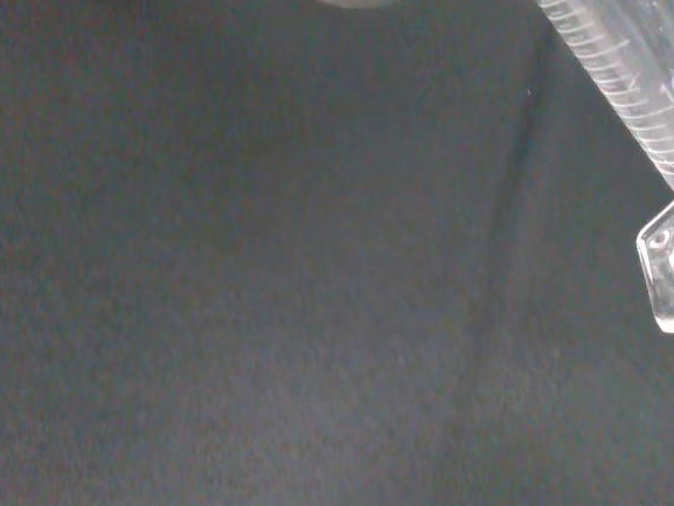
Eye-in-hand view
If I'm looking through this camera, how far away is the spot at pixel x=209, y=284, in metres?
0.292 m.

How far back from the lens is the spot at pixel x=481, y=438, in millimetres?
327 mm.

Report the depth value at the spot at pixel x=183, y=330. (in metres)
0.293 m.

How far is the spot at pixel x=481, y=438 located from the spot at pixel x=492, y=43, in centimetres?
17.5 cm.

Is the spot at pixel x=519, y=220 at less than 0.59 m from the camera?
Yes.

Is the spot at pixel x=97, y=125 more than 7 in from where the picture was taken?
Yes.

